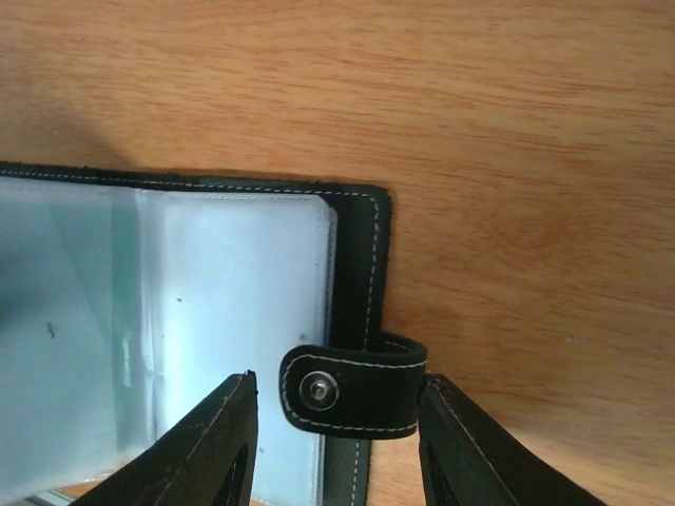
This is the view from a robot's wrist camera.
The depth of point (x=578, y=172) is 10 cm.
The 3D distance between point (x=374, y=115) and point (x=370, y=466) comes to 10 cm.
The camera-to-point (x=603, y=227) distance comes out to 10 cm.
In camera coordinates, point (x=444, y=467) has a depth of 8 cm.
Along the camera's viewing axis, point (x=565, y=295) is 11 cm out.
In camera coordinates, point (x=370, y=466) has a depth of 13 cm.
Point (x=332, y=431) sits 10 cm from the camera.
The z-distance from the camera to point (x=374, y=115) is 11 cm.
